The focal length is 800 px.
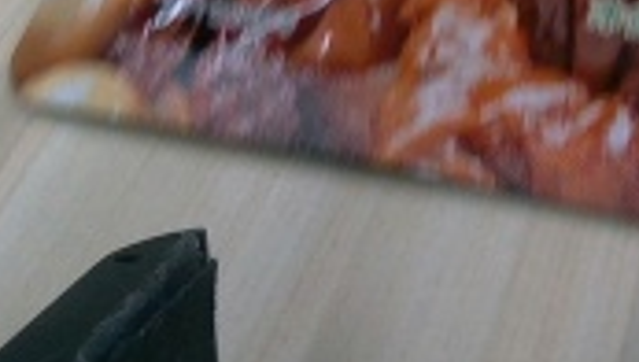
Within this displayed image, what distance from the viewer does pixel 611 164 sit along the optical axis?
0.139 metres

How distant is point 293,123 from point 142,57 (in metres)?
0.032

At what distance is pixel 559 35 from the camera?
15.2cm

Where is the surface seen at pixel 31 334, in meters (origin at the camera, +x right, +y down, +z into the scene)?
(-0.025, 0.014, 0.075)

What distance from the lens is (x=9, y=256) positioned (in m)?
0.140

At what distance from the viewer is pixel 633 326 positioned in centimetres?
12.4

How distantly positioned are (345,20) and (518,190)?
4.8cm

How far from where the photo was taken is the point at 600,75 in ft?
0.484

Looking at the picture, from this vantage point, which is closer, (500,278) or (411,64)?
(500,278)

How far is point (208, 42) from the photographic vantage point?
15.8 centimetres

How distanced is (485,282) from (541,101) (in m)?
0.038

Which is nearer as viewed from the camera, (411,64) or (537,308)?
(537,308)

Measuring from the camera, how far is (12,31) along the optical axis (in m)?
0.163

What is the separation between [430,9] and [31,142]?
76mm

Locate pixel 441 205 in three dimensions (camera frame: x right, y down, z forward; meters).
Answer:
(0.021, 0.004, 0.138)

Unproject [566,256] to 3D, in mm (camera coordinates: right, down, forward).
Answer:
(42, 13, 131)

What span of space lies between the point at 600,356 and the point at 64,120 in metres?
0.101

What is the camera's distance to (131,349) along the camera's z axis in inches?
2.98

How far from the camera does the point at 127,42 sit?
15.9 cm
